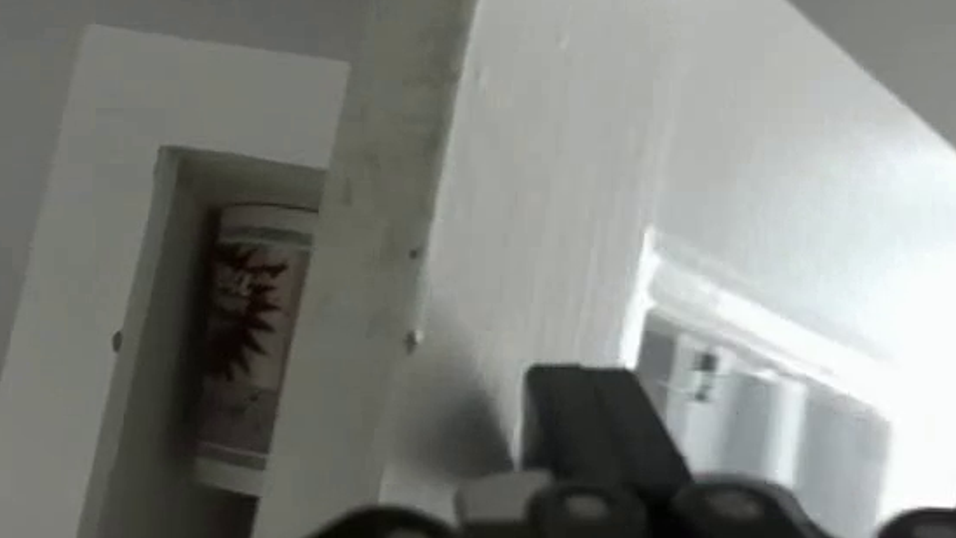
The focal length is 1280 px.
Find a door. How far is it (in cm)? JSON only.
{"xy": [563, 100], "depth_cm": 17.8}
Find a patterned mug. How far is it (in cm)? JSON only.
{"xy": [251, 343], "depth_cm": 49.8}
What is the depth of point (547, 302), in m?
0.18
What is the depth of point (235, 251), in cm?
50.3
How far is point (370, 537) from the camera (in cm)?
11.9
